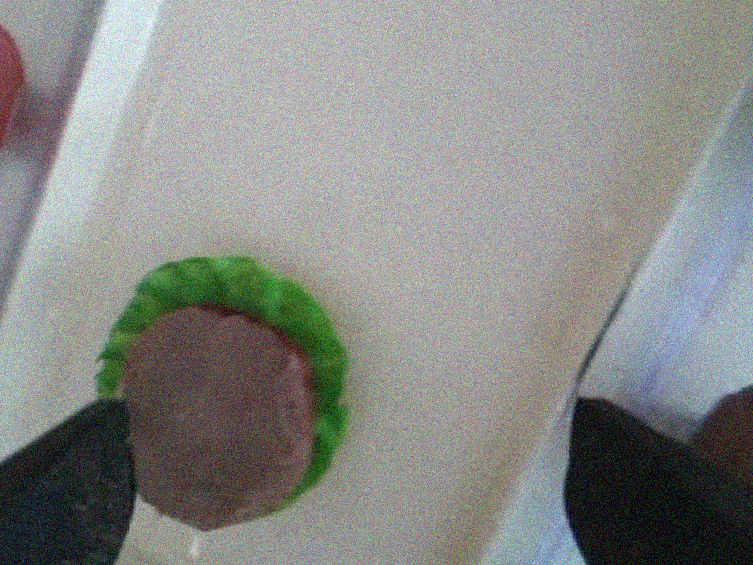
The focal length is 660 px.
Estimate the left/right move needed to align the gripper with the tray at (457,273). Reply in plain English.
I'd say 1.8 inches right.
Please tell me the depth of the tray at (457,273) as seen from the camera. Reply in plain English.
That's 10.9 inches.
